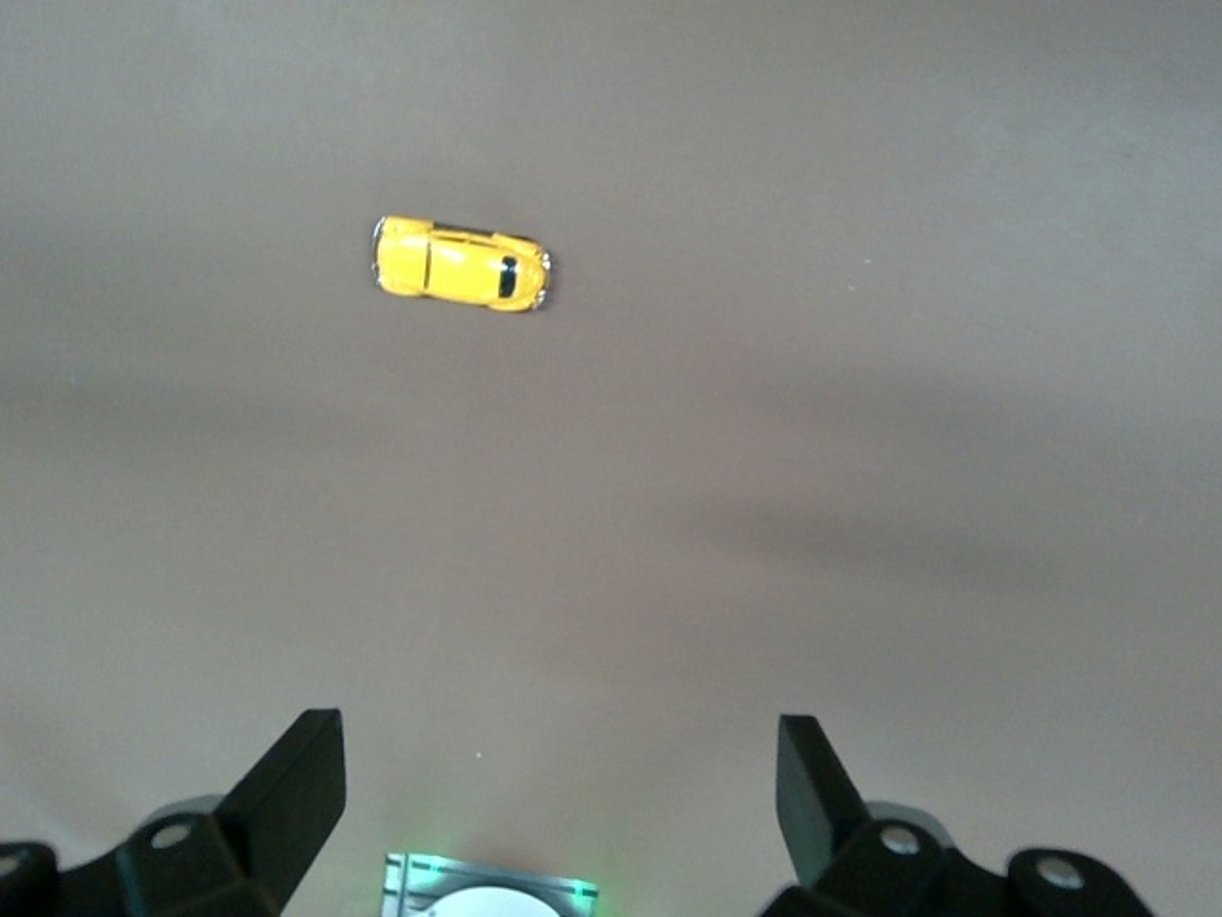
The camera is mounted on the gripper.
What is the real-world size of the yellow beetle car at its longest? No need to be exact. Say it as you would aloud.
eleven centimetres

need width of the yellow beetle car
No need to be exact. Say it as you would aloud.
five centimetres

